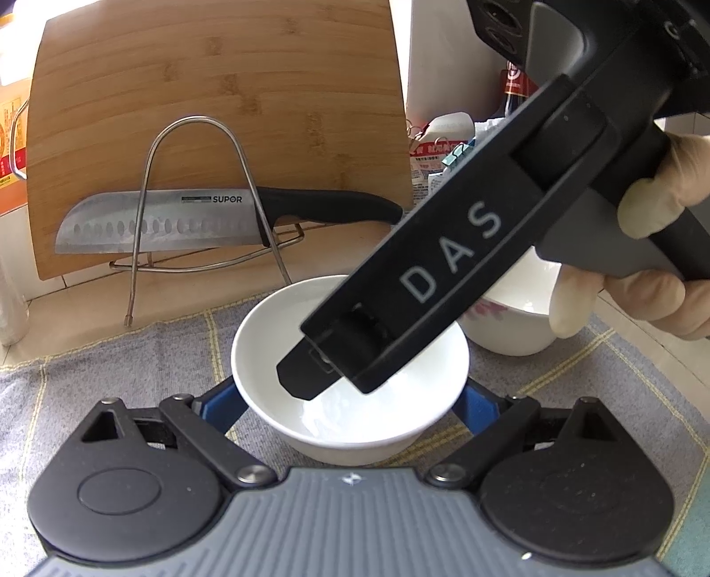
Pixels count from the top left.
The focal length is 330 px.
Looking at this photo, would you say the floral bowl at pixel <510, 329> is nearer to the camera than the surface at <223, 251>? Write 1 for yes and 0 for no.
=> 1
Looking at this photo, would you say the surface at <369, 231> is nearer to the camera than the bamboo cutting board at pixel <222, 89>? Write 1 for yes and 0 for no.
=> 0
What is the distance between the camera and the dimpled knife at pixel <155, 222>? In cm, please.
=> About 21.1 centimeters.
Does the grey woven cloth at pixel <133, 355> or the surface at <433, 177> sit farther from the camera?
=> It's the surface at <433, 177>.
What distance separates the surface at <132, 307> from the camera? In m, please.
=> Around 0.225 meters.
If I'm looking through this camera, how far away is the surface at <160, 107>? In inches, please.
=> The surface at <160, 107> sits about 7.6 inches away.
